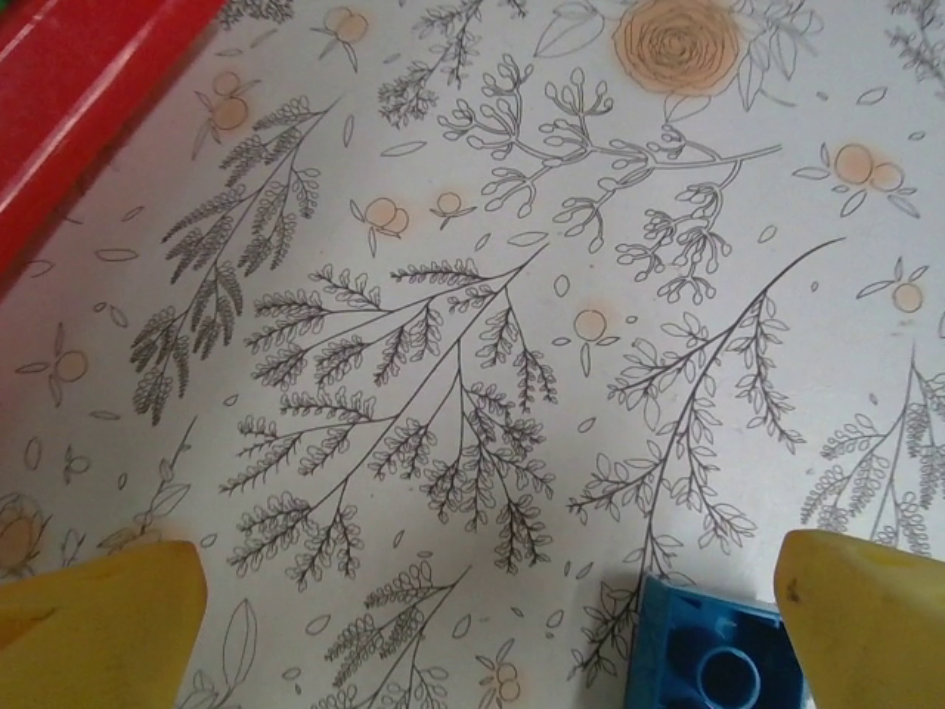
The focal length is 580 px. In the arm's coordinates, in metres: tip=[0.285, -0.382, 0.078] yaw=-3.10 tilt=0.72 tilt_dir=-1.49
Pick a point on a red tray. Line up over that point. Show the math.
Red tray: pixel (83, 62)
Where the gripper would land: (495, 546)
Gap right in the picture ≈ -0.100 m
Gap up in the picture ≈ 0.117 m
Picture right, in the arm's axes = (cos(yaw), sin(yaw)) = (cos(-3.10), sin(-3.10)) = (-0.999, -0.042)
Picture up, in the arm's axes = (-sin(yaw), cos(yaw)) = (0.042, -0.999)
Move = gap right × picture right + gap up × picture up = -0.100 × (-0.999, -0.042) + 0.117 × (0.042, -0.999) = (0.105, -0.113) m
Goal = tip + move = (0.285, -0.382) + (0.105, -0.113) = (0.390, -0.495) m
Length of the move = √(0.105² + (-0.113)²) = 0.154 m
Already lined up (within 0.02 m)? 0.154 ≥ 0.02, so no
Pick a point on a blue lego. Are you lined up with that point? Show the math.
Blue lego: pixel (710, 650)
Where the gripper would land: (495, 546)
Gap right in the picture ≈ 0.047 m
Gap up in the picture ≈ -0.021 m
Picture right, in the arm's axes = (cos(yaw), sin(yaw)) = (cos(-3.10), sin(-3.10)) = (-0.999, -0.042)
Picture up, in the arm's axes = (-sin(yaw), cos(yaw)) = (0.042, -0.999)
Move = gap right × picture right + gap up × picture up = 0.047 × (-0.999, -0.042) + (-0.021) × (0.042, -0.999) = (-0.048, 0.019) m
Goal = tip + move = (0.285, -0.382) + (-0.048, 0.019) = (0.237, -0.363) m
Length of the move = √((-0.048)² + 0.019²) = 0.052 m
Lined up (within 0.02 m)? 0.052 ≥ 0.02, so no
